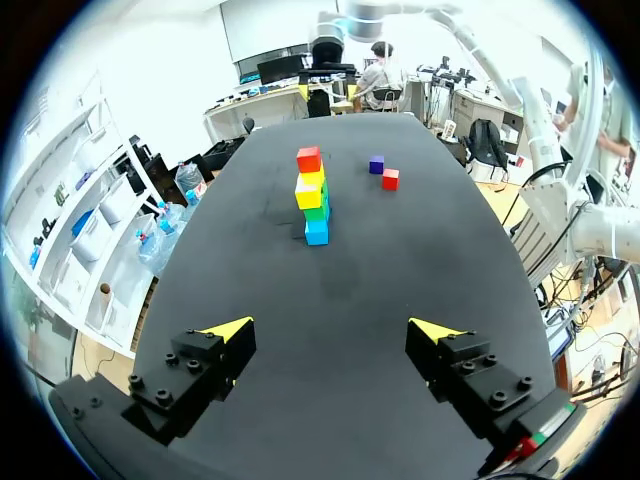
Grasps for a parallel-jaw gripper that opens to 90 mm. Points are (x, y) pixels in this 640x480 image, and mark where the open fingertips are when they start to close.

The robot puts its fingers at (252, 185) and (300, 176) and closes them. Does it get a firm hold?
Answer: No

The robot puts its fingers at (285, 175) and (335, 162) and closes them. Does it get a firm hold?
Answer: Yes

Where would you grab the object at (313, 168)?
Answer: [[285, 178], [335, 169]]

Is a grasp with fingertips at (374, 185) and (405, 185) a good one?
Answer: Yes

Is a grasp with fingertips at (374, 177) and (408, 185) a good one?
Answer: Yes

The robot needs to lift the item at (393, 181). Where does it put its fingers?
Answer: [[378, 181], [402, 185]]

